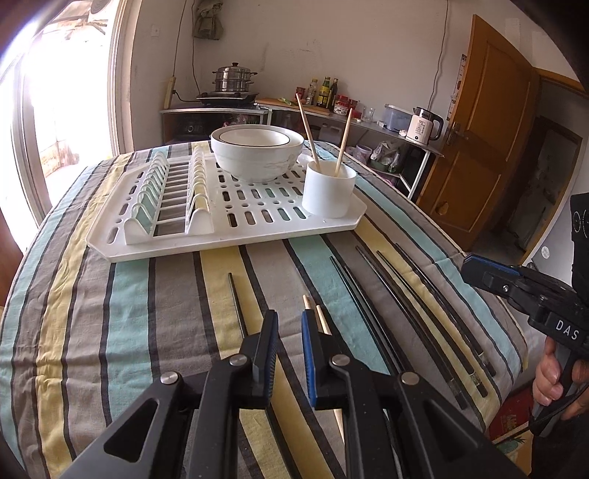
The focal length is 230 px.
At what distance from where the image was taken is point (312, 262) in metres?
0.253

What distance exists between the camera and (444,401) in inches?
1.95

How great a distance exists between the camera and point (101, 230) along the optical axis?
21.2cm

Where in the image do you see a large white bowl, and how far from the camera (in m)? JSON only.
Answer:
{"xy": [258, 153], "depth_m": 0.290}

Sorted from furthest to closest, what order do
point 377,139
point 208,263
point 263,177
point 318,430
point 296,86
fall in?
point 377,139
point 296,86
point 263,177
point 208,263
point 318,430

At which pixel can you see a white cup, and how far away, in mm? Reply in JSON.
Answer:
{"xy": [330, 193], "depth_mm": 277}

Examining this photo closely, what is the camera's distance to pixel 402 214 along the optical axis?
1.258ft

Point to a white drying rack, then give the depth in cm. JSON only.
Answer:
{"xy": [258, 224], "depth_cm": 27.3}

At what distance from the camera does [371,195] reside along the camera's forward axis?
0.418 metres

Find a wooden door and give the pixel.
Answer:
[479, 140]

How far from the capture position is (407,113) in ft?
3.746

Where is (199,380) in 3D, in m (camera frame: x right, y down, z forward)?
(-0.034, 0.045, 0.070)

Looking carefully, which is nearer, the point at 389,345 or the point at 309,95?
the point at 389,345

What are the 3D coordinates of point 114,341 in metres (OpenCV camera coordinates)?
(-0.154, 0.073, 0.141)

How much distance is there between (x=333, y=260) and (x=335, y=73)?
1673 millimetres

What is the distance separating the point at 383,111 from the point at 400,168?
1.538 ft

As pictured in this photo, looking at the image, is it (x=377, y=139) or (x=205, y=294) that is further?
(x=377, y=139)

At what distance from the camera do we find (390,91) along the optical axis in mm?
1227

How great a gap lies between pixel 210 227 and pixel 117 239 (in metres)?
0.122

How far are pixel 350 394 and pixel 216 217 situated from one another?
25.9 cm

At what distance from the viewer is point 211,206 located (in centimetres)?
28.9
